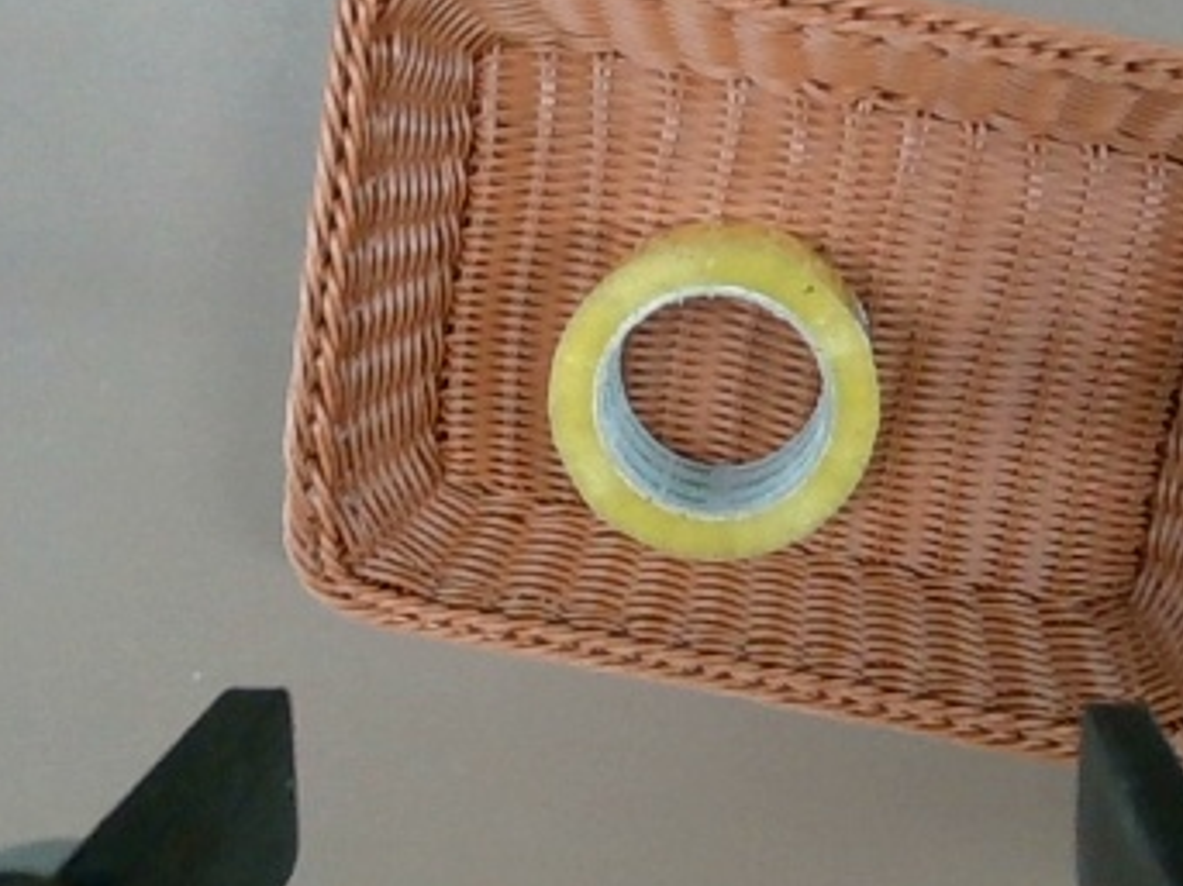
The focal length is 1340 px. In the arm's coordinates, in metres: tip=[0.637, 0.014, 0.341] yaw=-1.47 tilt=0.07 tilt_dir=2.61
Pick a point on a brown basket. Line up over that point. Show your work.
Brown basket: at (1101, 239)
Going straight down, the gripper lands at: (785, 301)
Error right in the picture ≈ 0.116 m
Error up in the picture ≈ 0.022 m
Picture right, in the arm's axes = (cos(yaw), sin(yaw)) = (cos(-1.47), sin(-1.47)) = (0.101, -0.995)
Picture up, in the arm's axes = (-sin(yaw), cos(yaw)) = (0.995, 0.101)
Move = error right * picture right + error up * picture up = 0.116 * (0.101, -0.995) + 0.022 * (0.995, 0.101) = (0.034, -0.113) m
New position = tip + move = (0.637, 0.014) + (0.034, -0.113) = (0.671, -0.099) m
Length of the move = sqrt(0.034^2 + (-0.113)^2) = 0.118 m
Lined up before moving (within 0.02 m)? 0.118 >= 0.02, so no
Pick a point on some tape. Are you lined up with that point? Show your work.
Tape: at (698, 511)
Going straight down, the gripper lands at: (785, 301)
Error right in the picture ≈ -0.030 m
Error up in the picture ≈ -0.064 m
Picture right, in the arm's axes = (cos(yaw), sin(yaw)) = (cos(-1.47), sin(-1.47)) = (0.101, -0.995)
Picture up, in the arm's axes = (-sin(yaw), cos(yaw)) = (0.995, 0.101)
Move = error right * picture right + error up * picture up = -0.030 * (0.101, -0.995) + (-0.064) * (0.995, 0.101) = (-0.067, 0.023) m
New position = tip + move = (0.637, 0.014) + (-0.067, 0.023) = (0.570, 0.037) m
Length of the move = sqrt((-0.067)^2 + 0.023^2) = 0.071 m
Lined up (within 0.02 m)? 0.071 >= 0.02, so no
